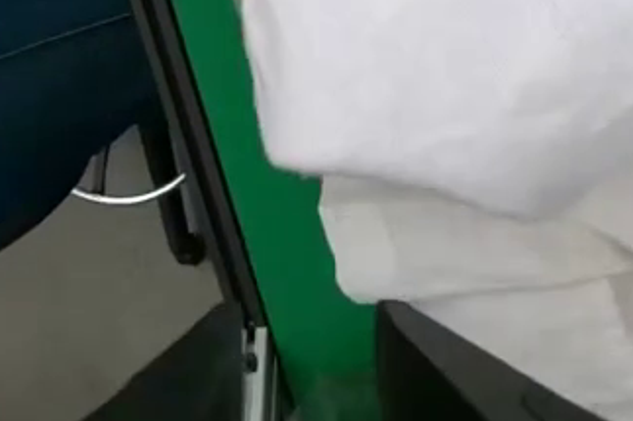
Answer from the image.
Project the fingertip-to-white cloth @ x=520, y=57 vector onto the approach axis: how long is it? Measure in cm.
4.2 cm
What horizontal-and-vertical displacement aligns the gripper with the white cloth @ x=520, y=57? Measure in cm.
right by 4.6 cm, up by 4.2 cm
